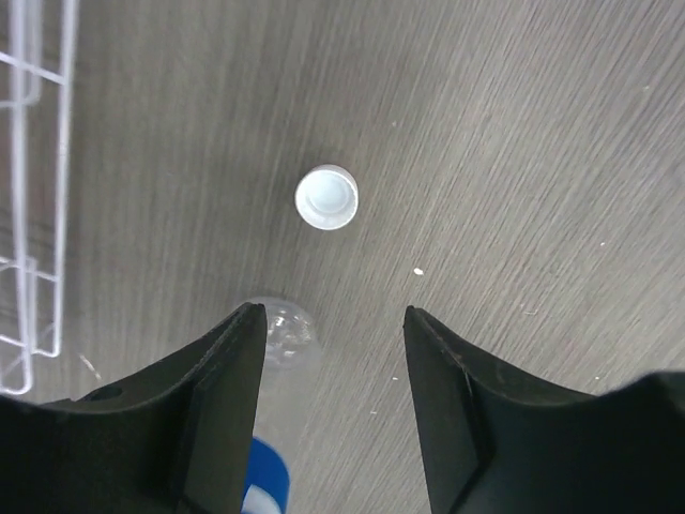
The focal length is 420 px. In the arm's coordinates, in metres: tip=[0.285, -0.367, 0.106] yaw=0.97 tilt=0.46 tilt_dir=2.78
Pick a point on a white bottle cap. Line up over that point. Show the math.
White bottle cap: pixel (326, 195)
Going straight down, the gripper lands at: (354, 226)
Error right in the picture: about -0.013 m
Error up in the picture: about 0.020 m
Picture right, in the arm's axes = (cos(yaw), sin(yaw)) = (cos(0.97), sin(0.97)) = (0.565, 0.825)
Picture up, in the arm's axes = (-sin(yaw), cos(yaw)) = (-0.825, 0.565)
Move = error right * picture right + error up * picture up = -0.013 * (0.565, 0.825) + 0.020 * (-0.825, 0.565) = (-0.024, 0.001) m
Target = tip + move = (0.285, -0.367) + (-0.024, 0.001) = (0.261, -0.366) m
Length of the move = sqrt((-0.024)^2 + 0.001^2) = 0.024 m
Lined up already (within 0.02 m)? 0.024 >= 0.02, so no
